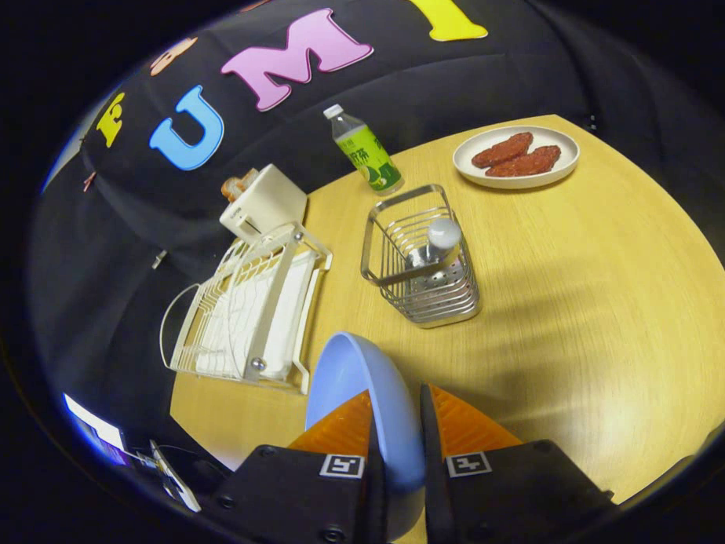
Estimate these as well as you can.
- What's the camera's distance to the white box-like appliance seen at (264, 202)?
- 46.1 centimeters
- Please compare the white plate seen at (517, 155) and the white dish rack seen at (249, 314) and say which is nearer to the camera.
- the white plate
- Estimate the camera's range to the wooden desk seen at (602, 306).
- 14.0 centimeters
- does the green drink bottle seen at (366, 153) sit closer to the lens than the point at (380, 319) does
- no
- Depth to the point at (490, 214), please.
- 27.8 centimeters
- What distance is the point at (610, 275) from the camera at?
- 14.8 centimeters
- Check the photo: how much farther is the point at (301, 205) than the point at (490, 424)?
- 50.4 centimeters
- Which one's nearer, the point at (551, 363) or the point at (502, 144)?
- the point at (551, 363)
